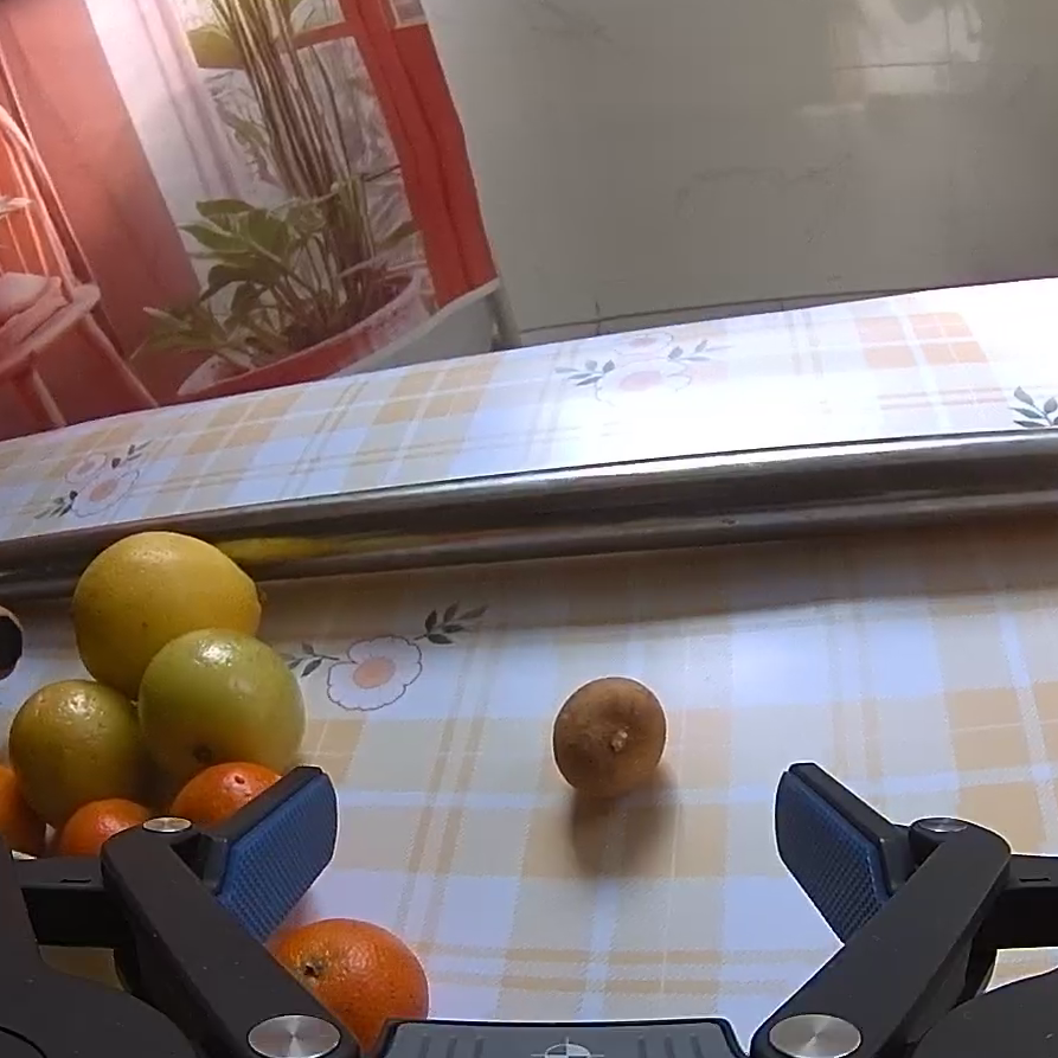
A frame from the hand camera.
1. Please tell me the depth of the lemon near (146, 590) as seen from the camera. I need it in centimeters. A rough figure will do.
~25 centimeters.
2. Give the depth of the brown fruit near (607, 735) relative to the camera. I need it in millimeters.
~202 millimeters.
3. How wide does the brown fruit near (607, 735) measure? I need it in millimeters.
~27 millimeters.
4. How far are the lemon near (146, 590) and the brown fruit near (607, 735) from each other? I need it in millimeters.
~145 millimeters.
